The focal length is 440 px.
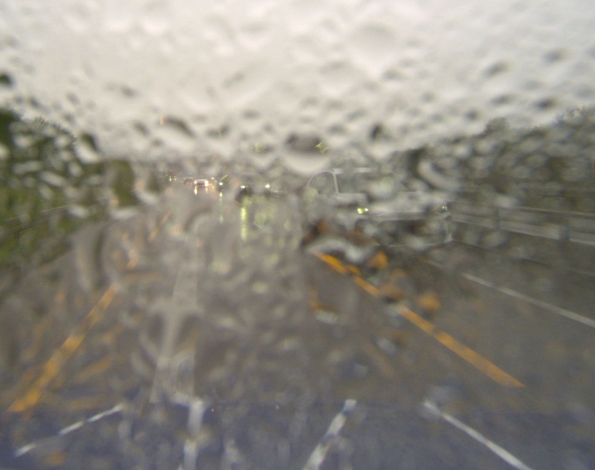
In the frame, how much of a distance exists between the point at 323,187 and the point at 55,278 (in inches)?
226

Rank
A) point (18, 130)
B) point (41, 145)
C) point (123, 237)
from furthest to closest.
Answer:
1. point (41, 145)
2. point (18, 130)
3. point (123, 237)

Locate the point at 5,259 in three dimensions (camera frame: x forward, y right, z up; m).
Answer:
(7.31, -5.40, -0.51)

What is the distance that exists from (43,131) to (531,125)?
62796 millimetres

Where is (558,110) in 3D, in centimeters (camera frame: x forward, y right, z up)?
(5275, 2655, 1361)

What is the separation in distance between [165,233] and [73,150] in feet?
198

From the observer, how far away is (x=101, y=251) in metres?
9.26

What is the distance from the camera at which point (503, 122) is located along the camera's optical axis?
6429cm

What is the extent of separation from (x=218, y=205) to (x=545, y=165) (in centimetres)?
4408

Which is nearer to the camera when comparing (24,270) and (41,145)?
(24,270)

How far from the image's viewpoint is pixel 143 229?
1310 cm

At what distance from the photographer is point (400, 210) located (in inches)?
334

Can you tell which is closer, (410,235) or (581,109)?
(410,235)

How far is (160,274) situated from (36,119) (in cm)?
5947

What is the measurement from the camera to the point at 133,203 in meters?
21.9

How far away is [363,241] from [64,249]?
23.1ft

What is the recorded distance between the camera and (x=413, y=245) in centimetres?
855

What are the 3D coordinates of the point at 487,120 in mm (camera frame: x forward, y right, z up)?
(65311, 24419, 15810)

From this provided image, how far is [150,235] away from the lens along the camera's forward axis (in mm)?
11771

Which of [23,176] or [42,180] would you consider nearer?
[23,176]

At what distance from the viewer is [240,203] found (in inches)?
928

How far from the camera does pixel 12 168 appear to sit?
46.8 meters

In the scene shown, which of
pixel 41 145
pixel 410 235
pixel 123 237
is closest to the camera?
pixel 410 235
